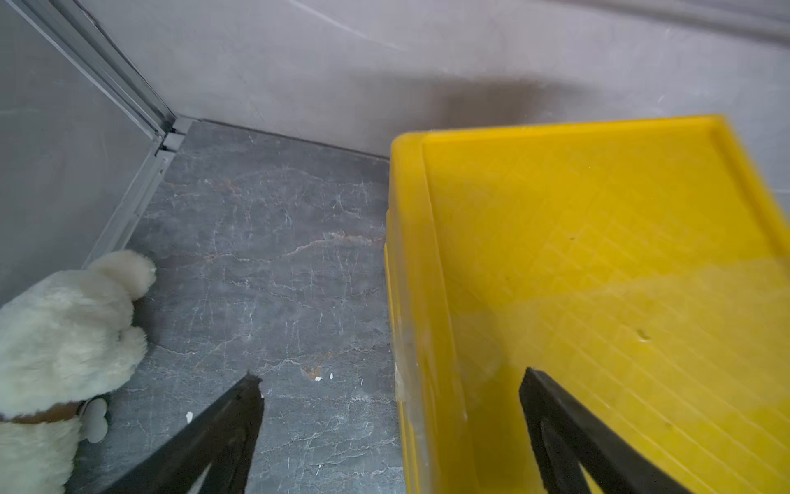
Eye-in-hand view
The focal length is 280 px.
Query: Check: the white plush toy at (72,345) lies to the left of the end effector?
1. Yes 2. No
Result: 1
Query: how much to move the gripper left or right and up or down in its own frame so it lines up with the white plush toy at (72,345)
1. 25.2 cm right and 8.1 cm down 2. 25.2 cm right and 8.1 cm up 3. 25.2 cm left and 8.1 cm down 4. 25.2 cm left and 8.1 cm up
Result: 3
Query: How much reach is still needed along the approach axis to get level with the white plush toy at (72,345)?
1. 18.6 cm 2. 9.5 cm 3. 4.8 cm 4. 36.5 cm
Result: 2
